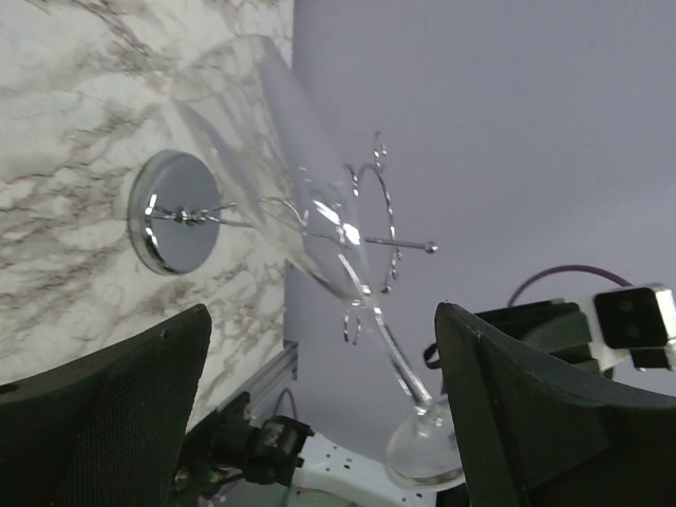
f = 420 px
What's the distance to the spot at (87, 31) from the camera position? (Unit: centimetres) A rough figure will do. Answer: It's about 36 cm away.
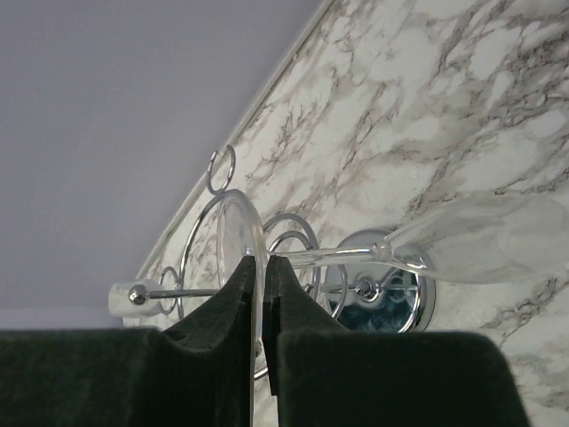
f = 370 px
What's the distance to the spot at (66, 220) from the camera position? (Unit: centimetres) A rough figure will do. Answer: It's about 78 cm away.
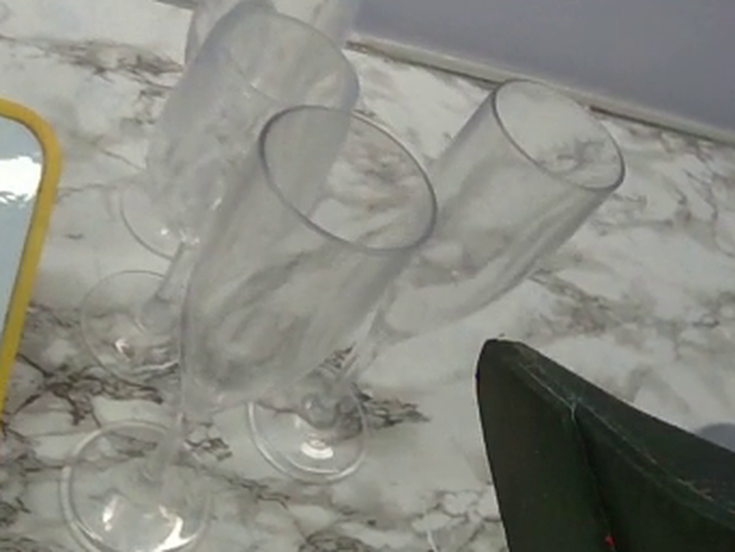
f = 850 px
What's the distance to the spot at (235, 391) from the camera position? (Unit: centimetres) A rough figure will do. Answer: It's about 27 cm away.
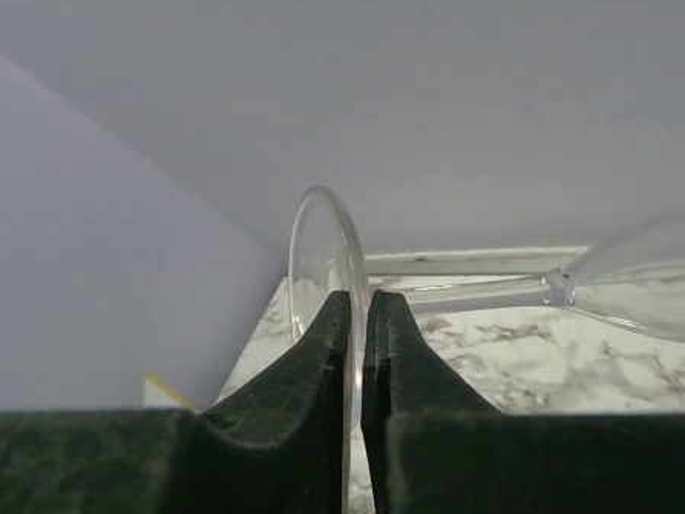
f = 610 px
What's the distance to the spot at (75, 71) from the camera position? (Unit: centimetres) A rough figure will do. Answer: It's about 84 cm away.
